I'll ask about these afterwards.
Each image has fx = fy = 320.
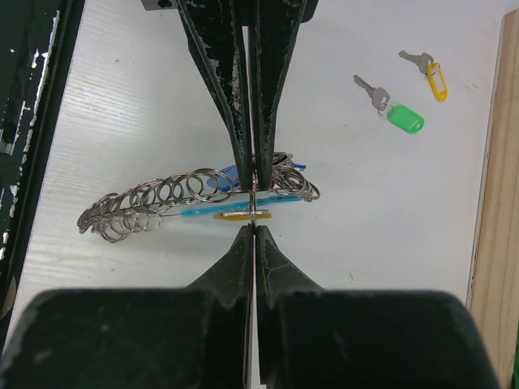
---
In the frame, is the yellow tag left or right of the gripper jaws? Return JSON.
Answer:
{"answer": "right"}
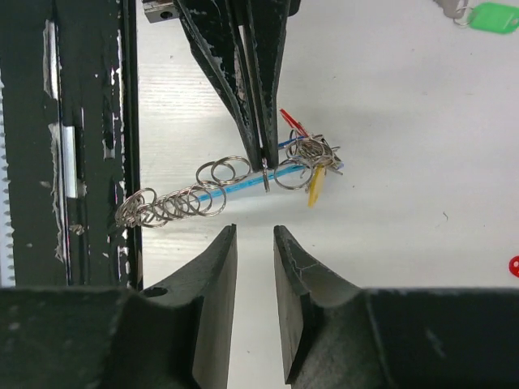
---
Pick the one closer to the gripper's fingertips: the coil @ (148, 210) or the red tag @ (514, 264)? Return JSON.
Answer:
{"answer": "coil"}
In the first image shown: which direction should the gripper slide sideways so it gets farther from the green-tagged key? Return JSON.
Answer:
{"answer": "left"}
